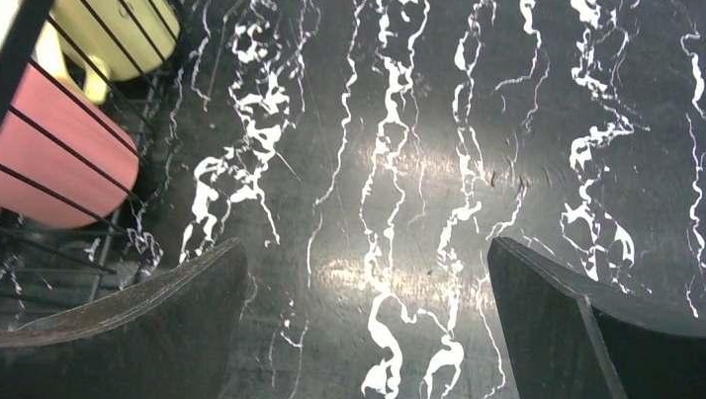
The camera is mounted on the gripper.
is the spot at pixel (590,88) nearer to camera compared to the spot at pixel (336,372)
Yes or no?
No
The spot at pixel (303,4) is further than the spot at pixel (173,210) by how much (cm)? A rough figure will do.
6
What depth does the camera see the spot at pixel (507,5) at (cm)? A rough figure will do.
38
Any idea how far the spot at pixel (507,5) is from the spot at pixel (173,210) (cm)? A rough figure will do.
33
Identify the one closer to the camera: the spot at pixel (252,359) or the spot at pixel (30,158).
spot at pixel (30,158)
dist the spot at pixel (336,372) to the spot at pixel (30,158) (cm)? A rough figure will do.
21
